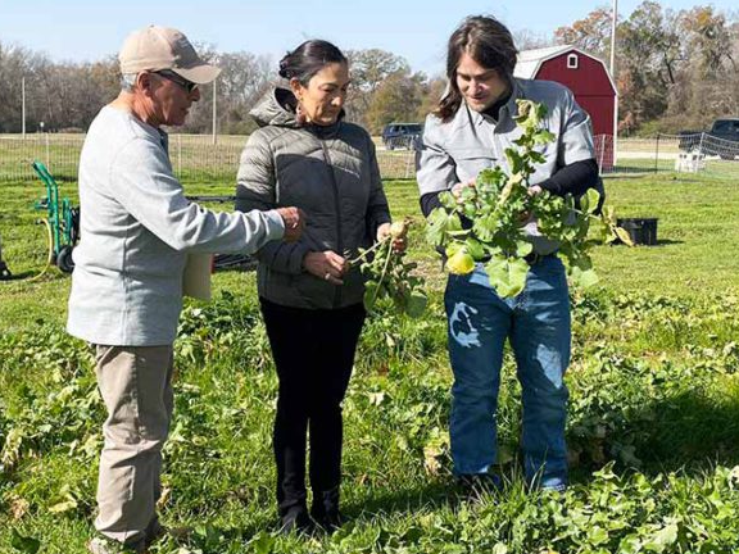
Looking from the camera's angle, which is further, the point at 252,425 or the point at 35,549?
the point at 252,425

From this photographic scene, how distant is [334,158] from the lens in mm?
3406

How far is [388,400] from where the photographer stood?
15.6ft

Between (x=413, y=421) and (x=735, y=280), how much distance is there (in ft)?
20.8

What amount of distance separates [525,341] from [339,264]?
86 cm

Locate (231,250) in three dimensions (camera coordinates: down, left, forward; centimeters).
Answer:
(-8, 43, 300)

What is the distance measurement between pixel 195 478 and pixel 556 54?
2803 cm

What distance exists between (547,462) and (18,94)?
6280 centimetres

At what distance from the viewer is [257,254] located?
3.39 metres

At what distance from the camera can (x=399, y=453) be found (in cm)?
432

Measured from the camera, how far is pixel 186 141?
35503 mm

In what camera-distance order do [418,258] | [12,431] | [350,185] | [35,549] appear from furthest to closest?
[418,258]
[12,431]
[350,185]
[35,549]

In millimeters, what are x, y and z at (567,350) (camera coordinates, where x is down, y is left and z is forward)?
(283, -763, 3703)

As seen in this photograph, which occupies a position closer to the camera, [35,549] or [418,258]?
[35,549]

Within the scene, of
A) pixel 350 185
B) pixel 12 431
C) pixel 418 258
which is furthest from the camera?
pixel 418 258

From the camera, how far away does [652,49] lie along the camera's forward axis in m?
67.3

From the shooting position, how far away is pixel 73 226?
1032 cm

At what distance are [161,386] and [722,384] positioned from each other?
3.19 metres

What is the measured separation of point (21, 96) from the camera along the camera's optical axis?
60432 mm

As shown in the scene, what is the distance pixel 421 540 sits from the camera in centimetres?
317

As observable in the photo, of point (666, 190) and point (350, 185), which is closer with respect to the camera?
point (350, 185)

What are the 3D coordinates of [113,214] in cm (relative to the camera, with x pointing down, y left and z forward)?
(-20, 81, 301)

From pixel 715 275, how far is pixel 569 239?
7.31 m
